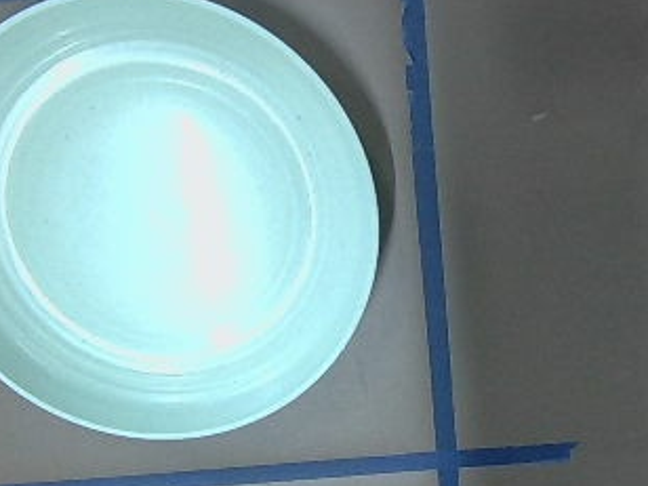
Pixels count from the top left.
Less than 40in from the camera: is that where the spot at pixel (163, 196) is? yes
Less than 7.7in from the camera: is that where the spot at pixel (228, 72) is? no
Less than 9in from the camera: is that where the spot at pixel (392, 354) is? no
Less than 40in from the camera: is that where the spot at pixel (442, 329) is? yes
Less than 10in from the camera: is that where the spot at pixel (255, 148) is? no
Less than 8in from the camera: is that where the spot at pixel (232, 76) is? no
